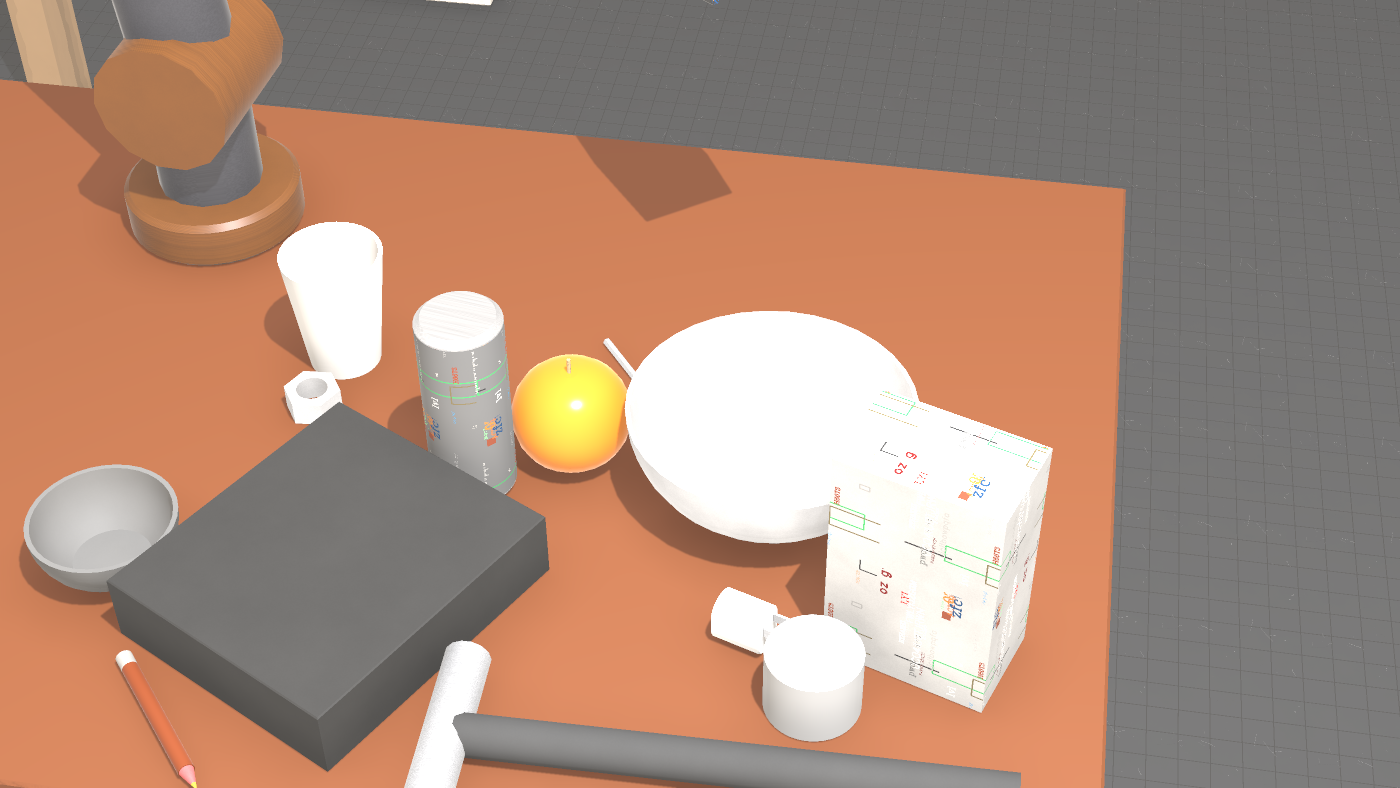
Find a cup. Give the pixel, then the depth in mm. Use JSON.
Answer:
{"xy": [340, 308], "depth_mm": 1329}

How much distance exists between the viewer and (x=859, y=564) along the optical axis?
114.3cm

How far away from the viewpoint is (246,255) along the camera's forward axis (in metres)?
1.466

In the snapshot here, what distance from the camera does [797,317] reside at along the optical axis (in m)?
1.318

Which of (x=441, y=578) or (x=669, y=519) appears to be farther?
(x=669, y=519)

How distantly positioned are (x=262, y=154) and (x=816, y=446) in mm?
476

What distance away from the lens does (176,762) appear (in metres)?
1.136

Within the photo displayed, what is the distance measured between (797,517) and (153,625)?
1.209 ft

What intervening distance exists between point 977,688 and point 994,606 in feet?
0.228

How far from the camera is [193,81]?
53.77 inches

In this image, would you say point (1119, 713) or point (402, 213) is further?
point (1119, 713)

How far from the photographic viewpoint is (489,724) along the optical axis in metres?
1.133

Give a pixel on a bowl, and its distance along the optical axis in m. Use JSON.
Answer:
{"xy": [98, 523], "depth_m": 1.270}

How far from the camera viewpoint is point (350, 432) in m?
1.273

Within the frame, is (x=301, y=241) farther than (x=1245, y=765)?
No

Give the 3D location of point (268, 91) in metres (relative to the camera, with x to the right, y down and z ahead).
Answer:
(-0.596, -0.418, 2.892)

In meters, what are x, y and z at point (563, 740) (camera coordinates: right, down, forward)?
(-0.073, 0.186, 1.126)

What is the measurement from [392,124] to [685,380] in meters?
0.405

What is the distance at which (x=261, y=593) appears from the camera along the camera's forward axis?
1.176 metres
